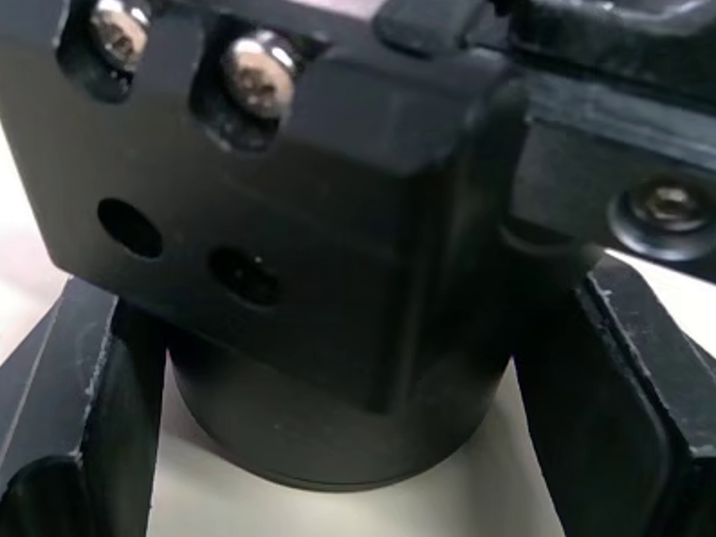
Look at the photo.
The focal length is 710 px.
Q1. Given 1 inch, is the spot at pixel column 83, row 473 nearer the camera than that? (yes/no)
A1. no

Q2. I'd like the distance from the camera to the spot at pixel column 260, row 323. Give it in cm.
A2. 5.7 centimeters

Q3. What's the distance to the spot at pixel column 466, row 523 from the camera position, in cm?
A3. 9.0 centimeters

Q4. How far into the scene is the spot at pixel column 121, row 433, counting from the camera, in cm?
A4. 6.5 centimeters

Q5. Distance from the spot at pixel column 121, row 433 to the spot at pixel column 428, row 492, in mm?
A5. 41 millimeters

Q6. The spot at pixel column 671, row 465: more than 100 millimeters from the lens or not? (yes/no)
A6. no

